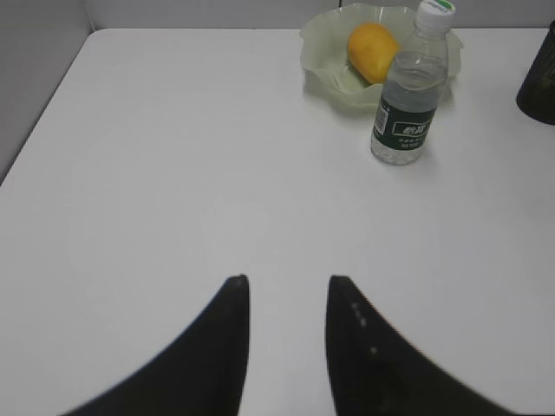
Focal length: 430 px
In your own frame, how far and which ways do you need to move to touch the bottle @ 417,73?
It needs 12.5 cm to the right, 3.7 cm up and 31.3 cm forward.
